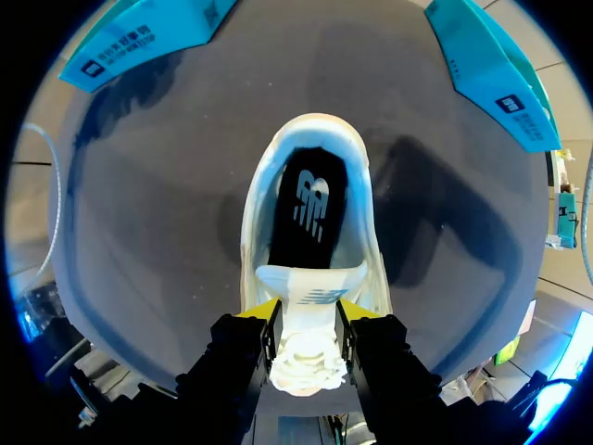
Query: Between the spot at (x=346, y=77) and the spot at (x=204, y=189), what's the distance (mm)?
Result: Around 221 millimeters.
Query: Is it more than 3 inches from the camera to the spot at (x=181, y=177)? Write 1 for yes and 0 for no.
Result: 1
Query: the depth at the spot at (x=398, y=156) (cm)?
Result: Around 20.8 centimeters.
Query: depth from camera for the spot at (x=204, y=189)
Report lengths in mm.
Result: Around 192 millimeters.
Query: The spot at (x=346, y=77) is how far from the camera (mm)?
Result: Around 190 millimeters.
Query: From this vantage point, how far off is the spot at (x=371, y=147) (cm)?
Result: Around 20.4 centimeters.
